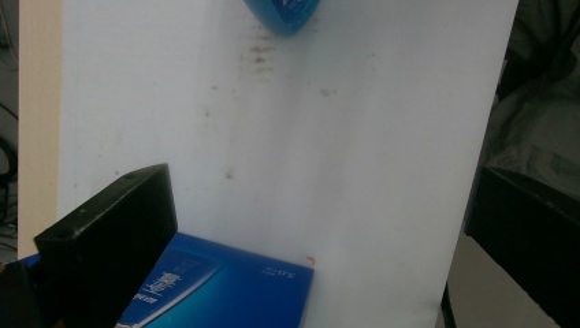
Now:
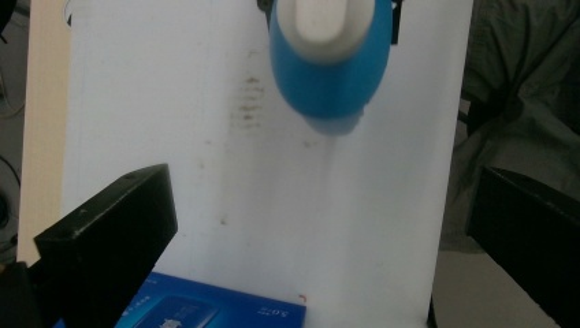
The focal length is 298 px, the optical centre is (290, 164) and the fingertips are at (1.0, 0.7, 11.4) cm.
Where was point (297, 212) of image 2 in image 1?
[310, 169]
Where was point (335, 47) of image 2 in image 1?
out of view
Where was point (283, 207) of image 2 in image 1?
[295, 162]
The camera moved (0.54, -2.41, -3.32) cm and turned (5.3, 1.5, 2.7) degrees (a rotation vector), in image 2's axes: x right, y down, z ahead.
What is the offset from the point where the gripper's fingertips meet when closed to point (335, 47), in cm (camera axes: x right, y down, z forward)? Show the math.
In image 1: out of view, so can't triangulate
Estimated depth ≈ 9.6 cm
Right of the camera = (x - centre x) * depth / focal length = (335 - 290) * 9.6 / 298 = 1.4 cm
Down from the camera = (y - centre y) * depth / focal length = (47 - 164) * 9.6 / 298 = -3.8 cm
From the fingertips = (right, down, depth) - fingertips = (1.4, -3.8, 9.6) - (1.0, 0.7, 11.4) = (0.4, -4.5, -1.8) cm
If I closed now, would that point be between the fingertips? no
